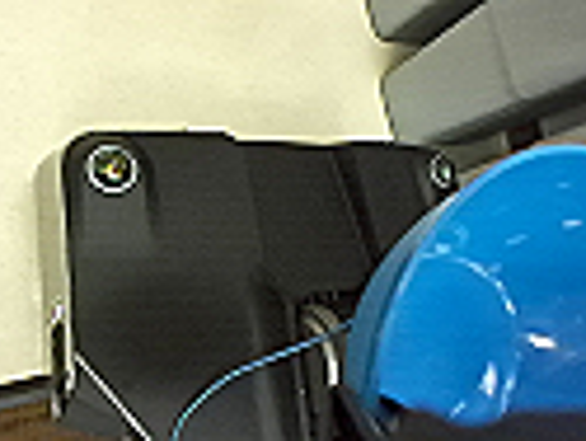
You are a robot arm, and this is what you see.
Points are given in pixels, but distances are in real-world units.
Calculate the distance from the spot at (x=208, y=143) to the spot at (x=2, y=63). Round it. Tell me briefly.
About 45 centimeters, straight-line.

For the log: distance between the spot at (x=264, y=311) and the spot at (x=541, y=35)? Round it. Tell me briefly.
About 75 centimeters.

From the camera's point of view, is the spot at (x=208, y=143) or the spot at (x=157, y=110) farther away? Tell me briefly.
The spot at (x=157, y=110) is deeper.

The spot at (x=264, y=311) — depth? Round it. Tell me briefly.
The camera is 49 centimeters from the spot at (x=264, y=311).

